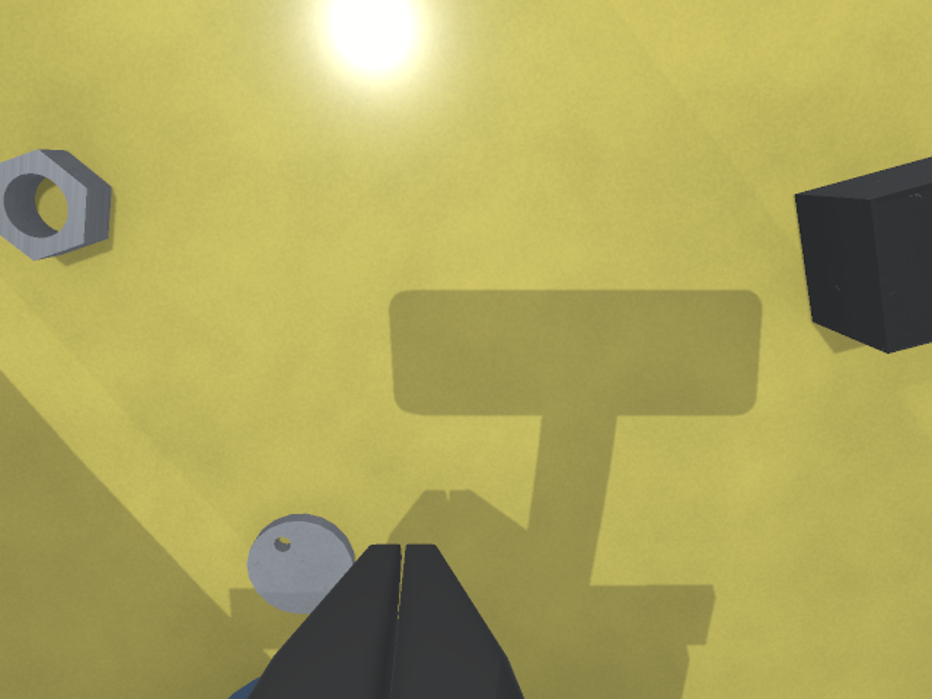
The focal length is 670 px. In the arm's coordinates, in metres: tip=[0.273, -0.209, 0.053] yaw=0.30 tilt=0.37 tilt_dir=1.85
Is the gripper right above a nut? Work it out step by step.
Nut: pixel (77, 191)
Going straight down, the gripper lands at: (419, 437)
Offset right in the image ≈ -0.066 m
Offset up in the image ≈ 0.057 m
Image right, in the arm's axes = (cos(yaw), sin(yaw)) = (cos(0.30), sin(0.30)) = (0.955, 0.296)
Image up, in the arm's axes = (-sin(yaw), cos(yaw)) = (-0.296, 0.955)
Move = offset right × image right + offset up × image up = -0.066 × (0.955, 0.296) + 0.057 × (-0.296, 0.955) = (-0.080, 0.035) m
Goal = tip + move = (0.273, -0.209) + (-0.080, 0.035) = (0.193, -0.174) m
Length of the move = √((-0.080)² + 0.035²) = 0.087 m
Lined up (within 0.02 m)? 0.087 ≥ 0.02, so no
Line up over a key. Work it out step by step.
Key: pixel (299, 561)
Going straight down, the gripper lands at: (419, 437)
Offset right in the image ≈ -0.030 m
Offset up in the image ≈ -0.030 m
Image right, in the arm's axes = (cos(yaw), sin(yaw)) = (cos(0.30), sin(0.30)) = (0.955, 0.296)
Image up, in the arm's axes = (-sin(yaw), cos(yaw)) = (-0.296, 0.955)
Move = offset right × image right + offset up × image up = -0.030 × (0.955, 0.296) + (-0.030) × (-0.296, 0.955) = (-0.020, -0.038) m
Goal = tip + move = (0.273, -0.209) + (-0.020, -0.038) = (0.253, -0.247) m
Length of the move = √((-0.020)² + (-0.038)²) = 0.043 m
Already lined up (within 0.02 m)? 0.043 ≥ 0.02, so no
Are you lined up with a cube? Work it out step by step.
Cube: pixel (871, 255)
Going straight down, the gripper lands at: (419, 437)
Offset right in the image ≈ 0.083 m
Offset up in the image ≈ 0.045 m
Image right, in the arm's axes = (cos(yaw), sin(yaw)) = (cos(0.30), sin(0.30)) = (0.955, 0.296)
Image up, in the arm's axes = (-sin(yaw), cos(yaw)) = (-0.296, 0.955)
Move = offset right × image right + offset up × image up = 0.083 × (0.955, 0.296) + 0.045 × (-0.296, 0.955) = (0.066, 0.068) m
Goal = tip + move = (0.273, -0.209) + (0.066, 0.068) = (0.339, -0.141) m
Length of the move = √(0.066² + 0.068²) = 0.095 m
Lined up (within 0.02 m)? 0.095 ≥ 0.02, so no
